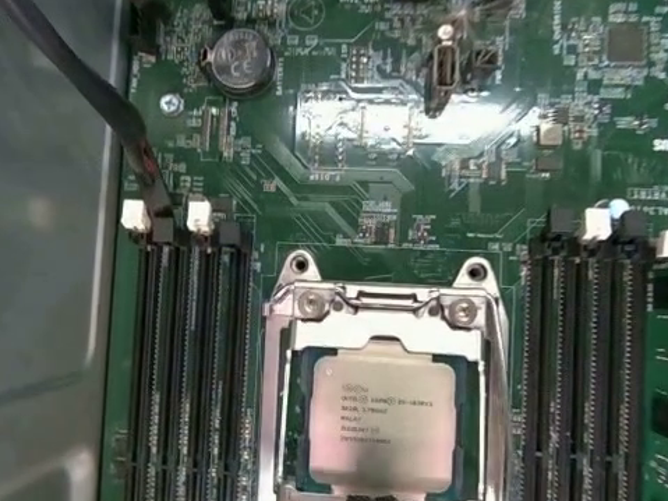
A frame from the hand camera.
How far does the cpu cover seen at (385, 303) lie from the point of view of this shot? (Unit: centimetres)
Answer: About 17.1 centimetres.
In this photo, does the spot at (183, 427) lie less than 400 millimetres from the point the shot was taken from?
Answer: Yep.
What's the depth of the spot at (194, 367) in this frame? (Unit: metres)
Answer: Estimated at 0.174 metres.
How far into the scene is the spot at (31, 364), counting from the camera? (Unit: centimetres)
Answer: About 14.1 centimetres from the camera.
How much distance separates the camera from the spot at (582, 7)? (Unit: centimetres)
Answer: Its depth is about 18.2 centimetres.
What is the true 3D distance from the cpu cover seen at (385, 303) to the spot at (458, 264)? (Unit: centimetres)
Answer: It's about 2.6 centimetres.
